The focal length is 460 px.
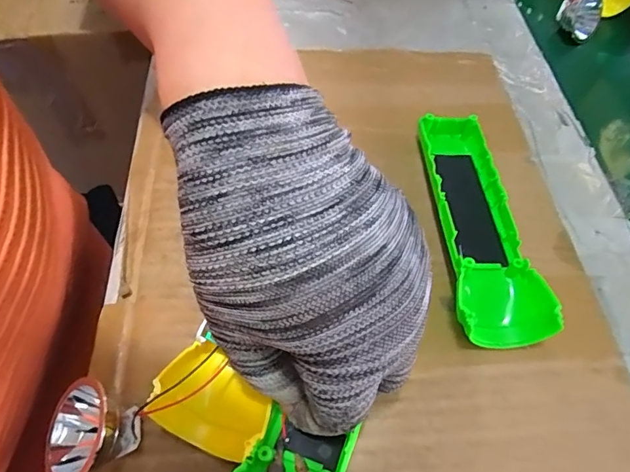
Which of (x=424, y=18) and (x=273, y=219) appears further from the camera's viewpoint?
(x=424, y=18)

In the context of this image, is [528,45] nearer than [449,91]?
No

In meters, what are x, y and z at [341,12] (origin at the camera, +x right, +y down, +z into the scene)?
(0.024, -0.207, 0.423)

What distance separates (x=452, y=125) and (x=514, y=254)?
4.38 inches

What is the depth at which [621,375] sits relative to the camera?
24.8 centimetres

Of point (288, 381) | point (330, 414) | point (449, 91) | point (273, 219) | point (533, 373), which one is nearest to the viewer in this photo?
point (273, 219)

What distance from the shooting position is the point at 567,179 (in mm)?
327

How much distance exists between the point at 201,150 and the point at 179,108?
18 mm

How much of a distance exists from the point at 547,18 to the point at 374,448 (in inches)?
19.64

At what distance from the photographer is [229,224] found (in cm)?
14.0

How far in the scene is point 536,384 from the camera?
0.240 metres

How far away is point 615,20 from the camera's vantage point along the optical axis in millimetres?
444

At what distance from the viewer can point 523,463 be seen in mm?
220

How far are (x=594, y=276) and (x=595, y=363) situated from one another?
0.058 meters

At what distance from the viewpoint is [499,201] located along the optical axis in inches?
11.16

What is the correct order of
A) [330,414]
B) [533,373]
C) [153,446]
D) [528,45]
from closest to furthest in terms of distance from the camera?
[330,414] < [153,446] < [533,373] < [528,45]

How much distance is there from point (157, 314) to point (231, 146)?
14.3 cm

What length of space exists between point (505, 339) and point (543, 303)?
1.07 inches

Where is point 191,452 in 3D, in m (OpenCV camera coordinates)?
(-0.058, 0.101, 0.214)

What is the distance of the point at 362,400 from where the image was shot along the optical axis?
16.0 cm

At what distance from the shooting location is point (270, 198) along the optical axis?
5.49 inches

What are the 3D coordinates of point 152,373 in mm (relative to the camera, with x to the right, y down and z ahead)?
(-83, 70, 233)

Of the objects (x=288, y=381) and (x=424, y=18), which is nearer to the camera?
(x=288, y=381)
